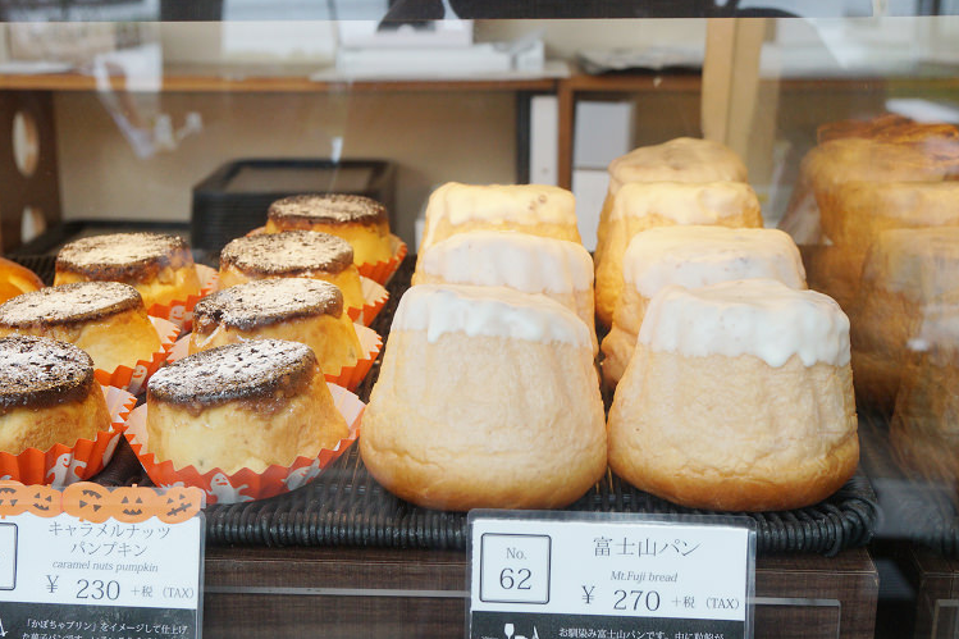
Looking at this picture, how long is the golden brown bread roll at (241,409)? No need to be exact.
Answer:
about 3 inches
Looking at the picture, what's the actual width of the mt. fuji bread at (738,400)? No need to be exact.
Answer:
about 4 inches
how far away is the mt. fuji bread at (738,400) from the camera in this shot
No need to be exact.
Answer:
about 23 inches
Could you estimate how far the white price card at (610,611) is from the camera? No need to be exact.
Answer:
about 21 inches
